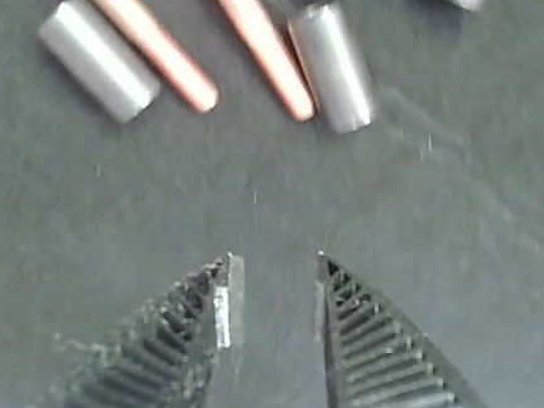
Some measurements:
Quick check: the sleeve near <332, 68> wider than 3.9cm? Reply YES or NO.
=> NO
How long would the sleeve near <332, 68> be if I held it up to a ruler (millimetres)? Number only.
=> 40
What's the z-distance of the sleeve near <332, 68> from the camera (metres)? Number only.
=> 0.169
